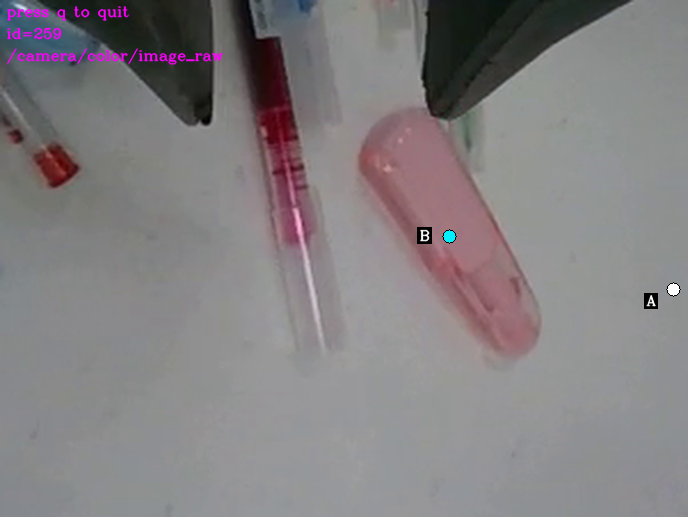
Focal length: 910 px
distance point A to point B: 128 millimetres
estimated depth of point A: 348 millimetres
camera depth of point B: 262 millimetres
